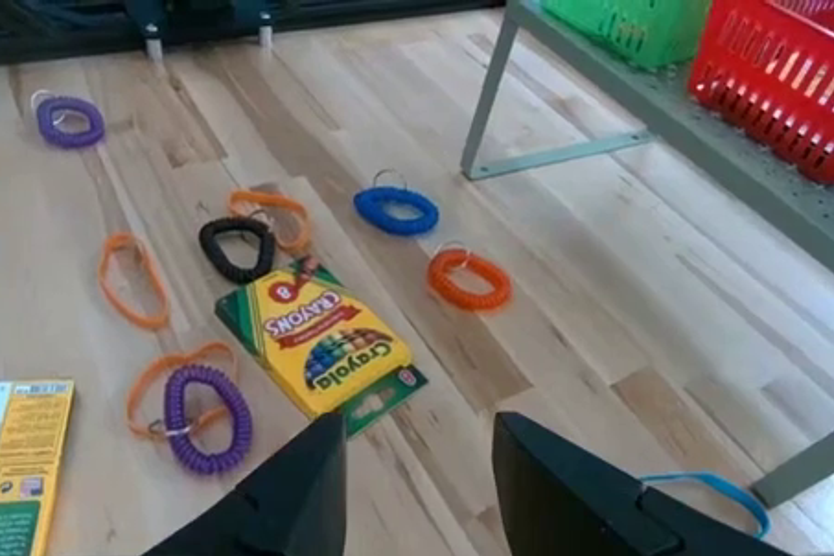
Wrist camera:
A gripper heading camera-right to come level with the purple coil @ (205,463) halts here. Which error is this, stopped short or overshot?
overshot
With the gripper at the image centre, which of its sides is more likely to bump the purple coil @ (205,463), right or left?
left
